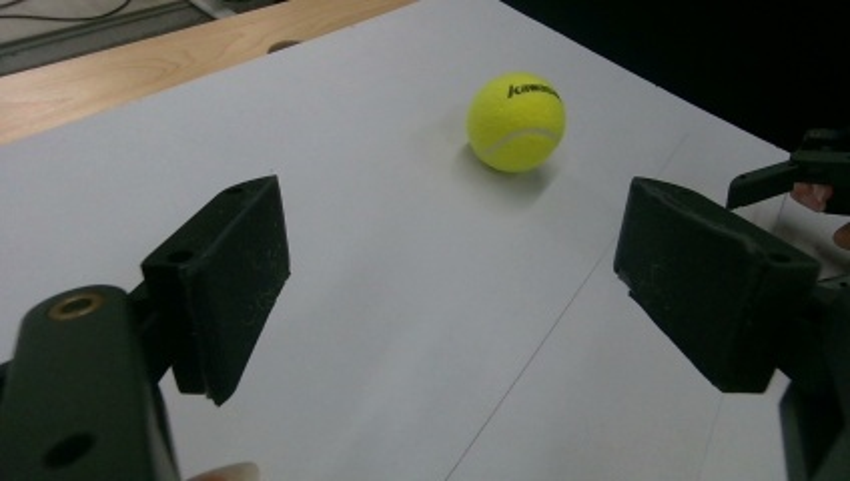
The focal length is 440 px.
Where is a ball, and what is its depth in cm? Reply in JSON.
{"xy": [516, 121], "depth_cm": 27.2}
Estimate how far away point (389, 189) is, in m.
0.283
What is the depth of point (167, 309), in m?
0.070
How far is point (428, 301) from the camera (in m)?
0.234
